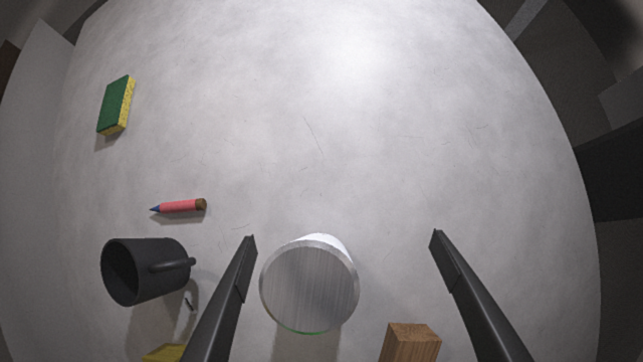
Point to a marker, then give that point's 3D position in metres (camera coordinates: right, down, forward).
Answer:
(181, 206), at (-0.174, 0.032, 0.261)

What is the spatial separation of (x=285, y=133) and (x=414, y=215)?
0.18m

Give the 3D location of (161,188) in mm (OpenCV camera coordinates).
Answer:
(-224, 11, 284)

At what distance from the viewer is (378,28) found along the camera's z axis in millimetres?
312

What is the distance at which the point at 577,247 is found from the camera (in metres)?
0.23

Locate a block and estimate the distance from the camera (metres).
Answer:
[410, 343], 0.189 metres

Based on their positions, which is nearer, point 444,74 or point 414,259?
point 414,259

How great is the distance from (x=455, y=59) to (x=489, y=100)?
81 millimetres

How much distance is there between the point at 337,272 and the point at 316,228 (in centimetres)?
12.6

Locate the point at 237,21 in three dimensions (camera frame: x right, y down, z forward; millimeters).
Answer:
(-144, -273, 331)

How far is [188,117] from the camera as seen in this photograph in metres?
0.30

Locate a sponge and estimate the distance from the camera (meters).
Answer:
[116,106], 0.288 meters

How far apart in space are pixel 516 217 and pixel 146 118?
576 millimetres

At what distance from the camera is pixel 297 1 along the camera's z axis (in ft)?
1.09

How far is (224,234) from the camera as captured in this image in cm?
26.8

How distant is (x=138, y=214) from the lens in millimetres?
279

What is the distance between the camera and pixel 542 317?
0.22m

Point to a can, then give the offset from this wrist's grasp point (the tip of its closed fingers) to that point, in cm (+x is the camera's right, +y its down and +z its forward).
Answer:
(309, 285), offset (-1.8, 3.6, 3.2)

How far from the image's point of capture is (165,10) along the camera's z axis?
0.36m

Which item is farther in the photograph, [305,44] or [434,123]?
[305,44]

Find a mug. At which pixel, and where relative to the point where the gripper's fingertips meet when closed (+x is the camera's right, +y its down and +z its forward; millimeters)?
(144, 255), offset (-190, 47, 81)

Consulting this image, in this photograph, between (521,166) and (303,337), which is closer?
(303,337)
